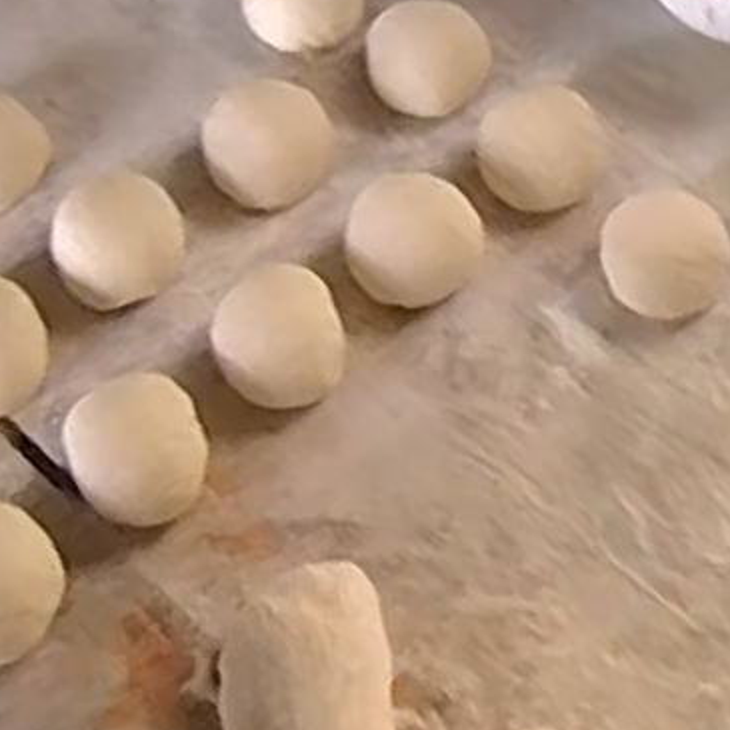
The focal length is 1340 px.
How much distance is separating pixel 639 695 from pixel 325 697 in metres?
0.145

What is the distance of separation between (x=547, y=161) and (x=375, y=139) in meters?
0.087

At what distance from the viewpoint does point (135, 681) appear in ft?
1.788

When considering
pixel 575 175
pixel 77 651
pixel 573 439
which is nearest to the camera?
pixel 77 651

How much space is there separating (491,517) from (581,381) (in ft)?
0.272

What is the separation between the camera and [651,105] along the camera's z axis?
2.343ft

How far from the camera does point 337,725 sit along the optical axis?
49.2 cm

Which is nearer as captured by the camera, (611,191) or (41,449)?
(41,449)

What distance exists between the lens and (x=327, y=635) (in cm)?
51.0

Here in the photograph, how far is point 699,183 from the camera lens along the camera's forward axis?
691 millimetres

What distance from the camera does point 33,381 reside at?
1.964ft

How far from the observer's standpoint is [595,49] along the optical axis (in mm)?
728

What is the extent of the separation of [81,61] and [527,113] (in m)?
0.232

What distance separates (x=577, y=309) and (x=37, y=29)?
1.045ft

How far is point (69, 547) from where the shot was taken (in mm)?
567

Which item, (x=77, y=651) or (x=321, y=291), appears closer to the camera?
(x=77, y=651)

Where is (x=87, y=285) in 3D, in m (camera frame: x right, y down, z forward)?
(-0.130, -0.037, 0.621)

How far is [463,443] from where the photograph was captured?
1.999 ft

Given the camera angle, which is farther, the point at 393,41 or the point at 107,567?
the point at 393,41

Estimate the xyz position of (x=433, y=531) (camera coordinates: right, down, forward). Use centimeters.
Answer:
(3.0, 7.3, 58.9)

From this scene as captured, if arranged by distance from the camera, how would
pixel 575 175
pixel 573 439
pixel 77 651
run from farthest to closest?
pixel 575 175
pixel 573 439
pixel 77 651

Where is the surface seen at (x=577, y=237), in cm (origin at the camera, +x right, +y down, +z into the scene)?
(10.4, -6.3, 66.5)

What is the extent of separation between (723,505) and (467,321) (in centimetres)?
14.3
